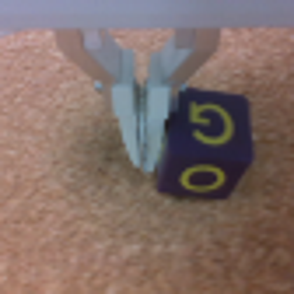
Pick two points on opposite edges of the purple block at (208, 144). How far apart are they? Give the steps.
True size ≈ 3.4 cm
Edges: (170, 140), (249, 150)
Apparent size = √((249 - 170)² + (150 - 140)²) = 80 px
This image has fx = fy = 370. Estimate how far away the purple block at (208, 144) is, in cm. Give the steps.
Depth = focal length × true size / apparent size = 370 × 3.4 / 80 = 15.7 cm
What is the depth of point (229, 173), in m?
0.166
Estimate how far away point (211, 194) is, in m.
0.172
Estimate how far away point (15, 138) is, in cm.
22.6
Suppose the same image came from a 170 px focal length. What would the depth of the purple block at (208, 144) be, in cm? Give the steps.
Depth = focal length × true size / apparent size = 170 × 3.4 / 80 = 7.2 cm
